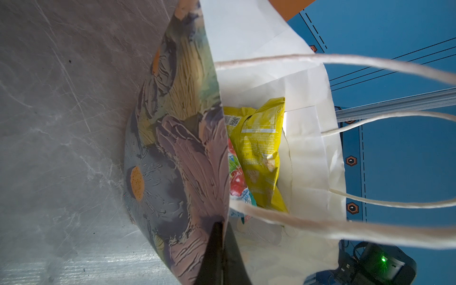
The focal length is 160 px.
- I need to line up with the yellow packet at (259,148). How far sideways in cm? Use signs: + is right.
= 5
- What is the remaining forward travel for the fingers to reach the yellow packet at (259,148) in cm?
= 12
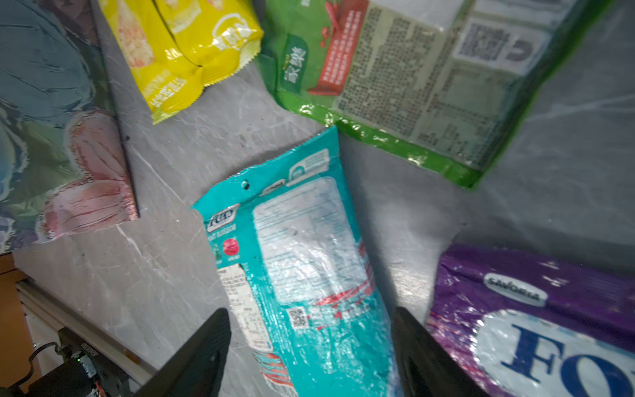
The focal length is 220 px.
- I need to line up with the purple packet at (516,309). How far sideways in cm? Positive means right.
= 10
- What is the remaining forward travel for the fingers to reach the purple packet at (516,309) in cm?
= 1
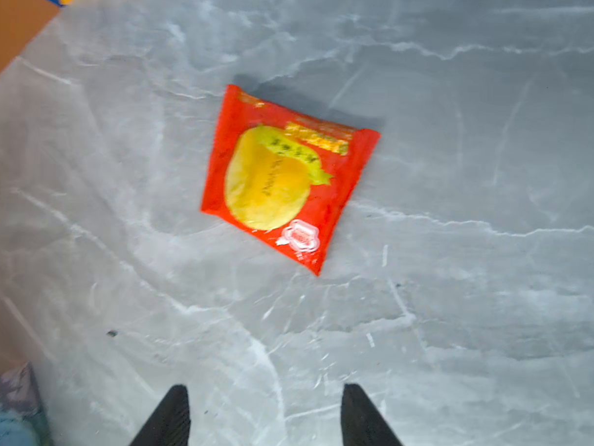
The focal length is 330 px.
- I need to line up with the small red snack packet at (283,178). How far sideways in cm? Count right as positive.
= 1
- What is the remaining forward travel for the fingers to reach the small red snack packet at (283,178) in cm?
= 13
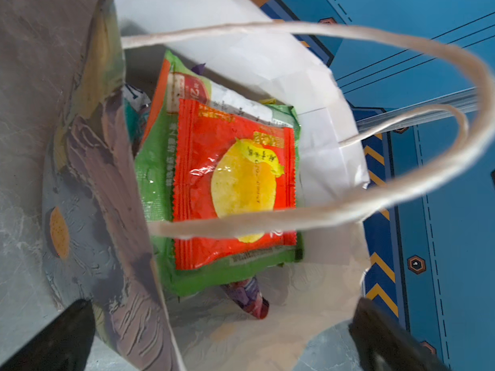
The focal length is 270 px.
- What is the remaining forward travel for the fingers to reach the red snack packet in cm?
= 8
